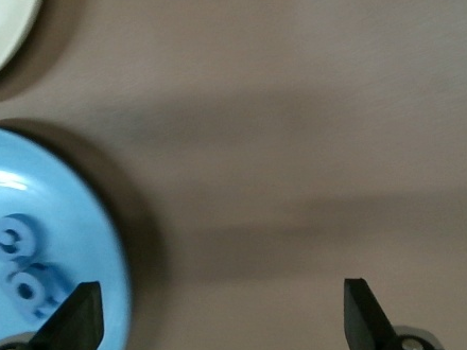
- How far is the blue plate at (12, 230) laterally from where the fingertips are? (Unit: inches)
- It comes to 5.5 inches left.
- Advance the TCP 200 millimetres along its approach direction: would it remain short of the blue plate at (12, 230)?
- Nope.
